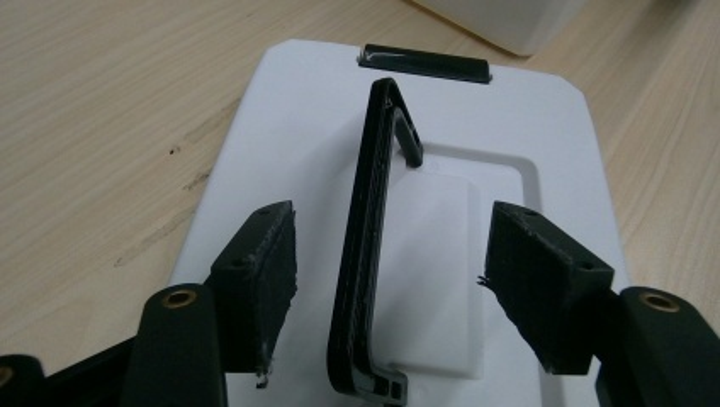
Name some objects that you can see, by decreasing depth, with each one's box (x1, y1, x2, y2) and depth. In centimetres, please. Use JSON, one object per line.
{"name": "white plastic container", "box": [170, 41, 628, 407], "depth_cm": 17.6}
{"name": "black handle", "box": [328, 78, 423, 405], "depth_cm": 8.9}

